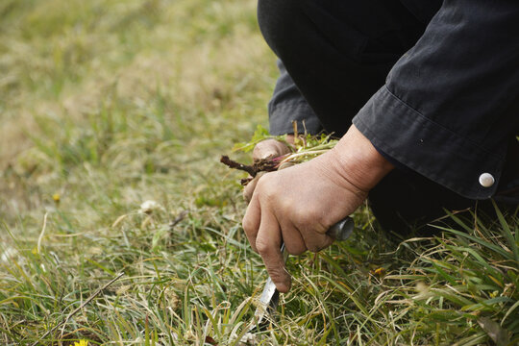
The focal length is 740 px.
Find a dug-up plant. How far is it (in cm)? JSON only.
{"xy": [294, 157], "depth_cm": 67.0}
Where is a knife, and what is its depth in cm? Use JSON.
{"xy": [270, 287], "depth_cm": 66.7}
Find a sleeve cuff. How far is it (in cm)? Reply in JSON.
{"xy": [428, 146], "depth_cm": 57.8}
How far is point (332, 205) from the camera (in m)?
0.61
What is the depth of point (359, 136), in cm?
60.4
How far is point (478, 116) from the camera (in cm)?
56.9
